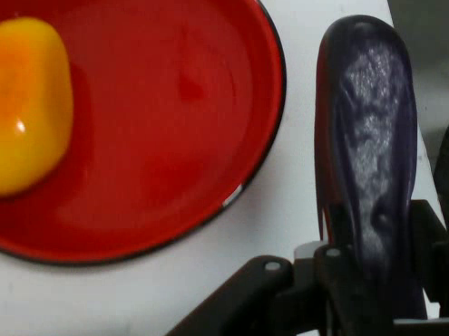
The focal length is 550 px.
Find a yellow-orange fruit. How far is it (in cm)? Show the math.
Location: (28, 106)
Endpoints: (36, 19), (36, 182)
Apparent span = 182 − 19 = 163 px
Actual span ≈ 11.2 cm
Depth = focal length × actual span / apparent span = 550 × 11.2 / 163 = 37.8 cm
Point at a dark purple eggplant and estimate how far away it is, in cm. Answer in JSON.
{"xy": [368, 151], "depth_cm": 18.8}
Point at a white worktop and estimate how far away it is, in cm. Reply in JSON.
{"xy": [299, 8], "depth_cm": 41.0}
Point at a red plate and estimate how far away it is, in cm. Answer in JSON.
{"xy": [171, 106], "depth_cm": 39.2}
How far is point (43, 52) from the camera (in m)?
0.367
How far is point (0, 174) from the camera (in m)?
0.343
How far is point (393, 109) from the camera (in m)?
0.193
